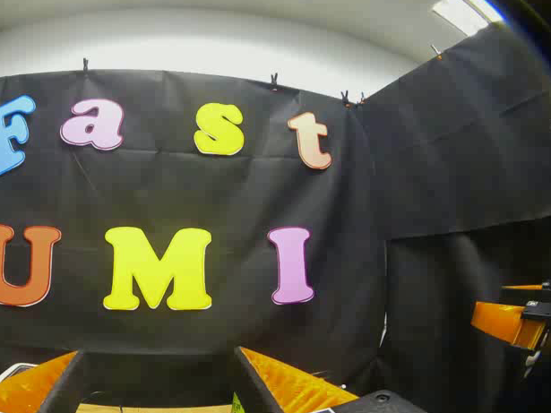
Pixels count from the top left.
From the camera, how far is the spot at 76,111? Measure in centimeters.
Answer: 75.6 centimeters
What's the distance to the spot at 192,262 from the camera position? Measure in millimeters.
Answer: 822 millimeters
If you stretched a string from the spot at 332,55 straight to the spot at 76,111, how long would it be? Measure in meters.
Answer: 1.332 meters
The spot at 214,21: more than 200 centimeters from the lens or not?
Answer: no
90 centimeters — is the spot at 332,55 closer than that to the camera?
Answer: no
